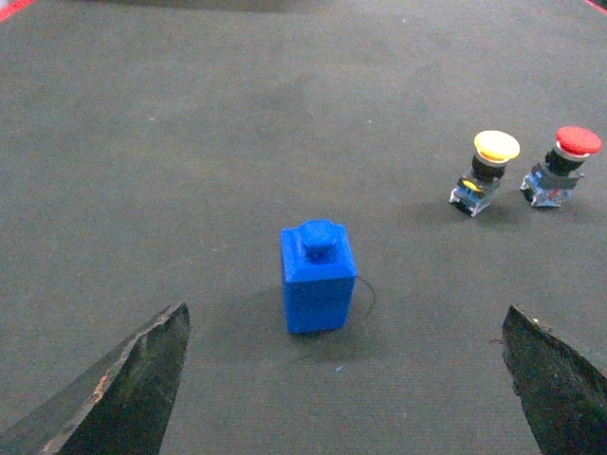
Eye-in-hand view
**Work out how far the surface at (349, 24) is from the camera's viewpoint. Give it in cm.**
Close to 78.7 centimeters.

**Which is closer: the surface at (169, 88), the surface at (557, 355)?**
the surface at (557, 355)

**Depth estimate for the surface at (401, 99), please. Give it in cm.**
It's roughly 56.6 centimeters from the lens.

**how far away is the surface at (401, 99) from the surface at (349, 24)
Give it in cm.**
My estimate is 32.8 centimeters.

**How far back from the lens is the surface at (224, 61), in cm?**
Its depth is about 62.9 centimeters.

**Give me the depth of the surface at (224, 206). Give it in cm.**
Looks like 38.4 centimeters.

